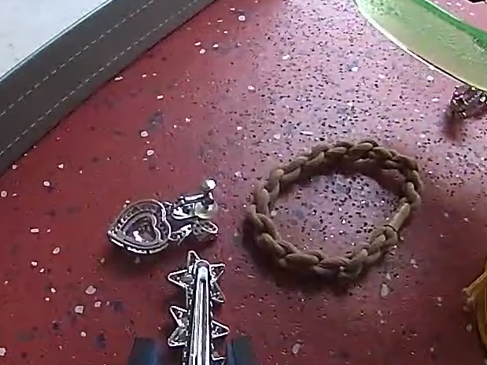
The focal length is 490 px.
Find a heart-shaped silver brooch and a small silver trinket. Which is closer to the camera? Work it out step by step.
Heart-shaped silver brooch: pixel (158, 225), depth ≈ 14.6 cm
Small silver trinket: pixel (473, 103), depth ≈ 17.1 cm
Depths: 14.6 < 17.1
Closer to the camera: heart-shaped silver brooch
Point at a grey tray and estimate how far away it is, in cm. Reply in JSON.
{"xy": [32, 83], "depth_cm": 15.2}
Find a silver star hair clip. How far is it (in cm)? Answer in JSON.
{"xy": [195, 359], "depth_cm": 12.1}
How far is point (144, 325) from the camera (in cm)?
13.6
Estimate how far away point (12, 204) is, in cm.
15.9
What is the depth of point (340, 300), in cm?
13.7
